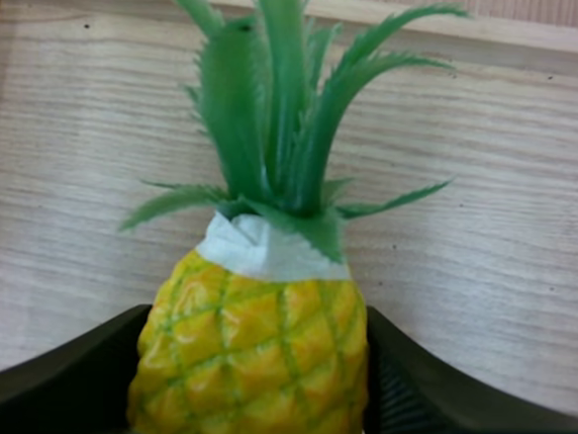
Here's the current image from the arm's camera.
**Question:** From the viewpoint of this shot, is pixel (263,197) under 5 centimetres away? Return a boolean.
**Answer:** false

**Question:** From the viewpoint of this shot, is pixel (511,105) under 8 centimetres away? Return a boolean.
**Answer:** false

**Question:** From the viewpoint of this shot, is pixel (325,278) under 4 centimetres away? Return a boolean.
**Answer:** false

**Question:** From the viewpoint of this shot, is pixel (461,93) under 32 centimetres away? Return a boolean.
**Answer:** true

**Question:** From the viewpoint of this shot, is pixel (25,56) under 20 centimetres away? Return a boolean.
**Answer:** true

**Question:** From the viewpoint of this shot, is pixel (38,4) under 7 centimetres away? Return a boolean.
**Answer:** false

